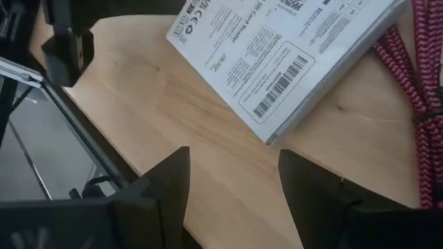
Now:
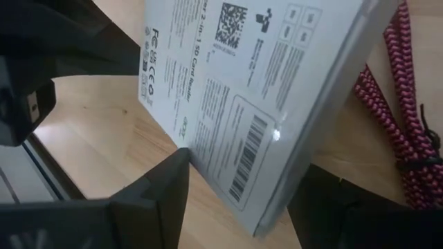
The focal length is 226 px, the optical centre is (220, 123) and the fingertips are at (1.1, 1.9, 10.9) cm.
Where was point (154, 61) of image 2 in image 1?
[204, 7]
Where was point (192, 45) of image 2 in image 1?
[254, 2]
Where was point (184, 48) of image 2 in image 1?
[245, 2]
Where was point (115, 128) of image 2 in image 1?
[147, 83]
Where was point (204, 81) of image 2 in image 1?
[257, 29]
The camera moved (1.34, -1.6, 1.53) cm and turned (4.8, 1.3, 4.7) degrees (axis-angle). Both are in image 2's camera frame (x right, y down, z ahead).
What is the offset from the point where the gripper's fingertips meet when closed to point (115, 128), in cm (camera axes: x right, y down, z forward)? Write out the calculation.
Match in image 1: (147, 83)
Lens distortion: small
Corrected for the turn = (147, 83) rotated by (-4.8, -1.3, -4.7) degrees = (140, 108)
Parallax in x = 140 - 115 = 25 px
Pixels from centre = 140 - 220 = -80 px
Depth = (focal length * move right - pixels from centre * move ahead) / parallax = (226 * 1.34 - (-80) * 1.53) / 25 = (302.84 - (-122.4)) / 25 = 425.24 / 25 = 17.0 cm
Right of the camera = (x - centre x) * depth / focal length = (115 - 220) * 17.0 / 226 = -7.9 cm
Down from the camera = (y - centre y) * depth / focal length = (128 - 123) * 17.0 / 226 = 0.4 cm
From the fingertips = (right, down, depth) - fingertips = (-7.9, 0.4, 17.0) - (1.1, 1.9, 10.9) = (-9.0, -1.5, 6.1) cm
Between the fingers? no
